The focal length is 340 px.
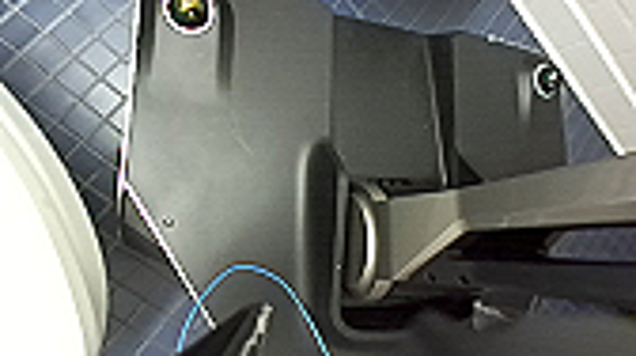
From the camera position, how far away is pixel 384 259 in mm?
312

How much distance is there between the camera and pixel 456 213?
25.2cm

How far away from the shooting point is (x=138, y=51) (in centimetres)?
35.2

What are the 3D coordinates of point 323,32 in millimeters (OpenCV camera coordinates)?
(14, -197, 432)

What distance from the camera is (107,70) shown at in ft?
1.895

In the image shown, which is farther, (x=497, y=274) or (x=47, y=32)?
(x=47, y=32)

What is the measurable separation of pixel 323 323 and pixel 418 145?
0.912 feet

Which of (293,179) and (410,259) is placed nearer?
(410,259)

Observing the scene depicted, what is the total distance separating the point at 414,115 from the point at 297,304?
0.314 m

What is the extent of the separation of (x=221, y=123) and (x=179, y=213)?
4.25 inches

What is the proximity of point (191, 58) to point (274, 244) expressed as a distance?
223 mm

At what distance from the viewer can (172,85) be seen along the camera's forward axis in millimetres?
361

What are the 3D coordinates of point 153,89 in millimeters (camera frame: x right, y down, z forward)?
(-167, -103, 355)

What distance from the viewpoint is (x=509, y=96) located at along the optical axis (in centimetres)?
51.7

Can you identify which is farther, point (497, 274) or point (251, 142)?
point (251, 142)

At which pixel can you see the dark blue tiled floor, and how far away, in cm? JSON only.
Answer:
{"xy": [66, 85], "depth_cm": 55.8}

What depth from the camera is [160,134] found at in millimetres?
355

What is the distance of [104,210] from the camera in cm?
57.6
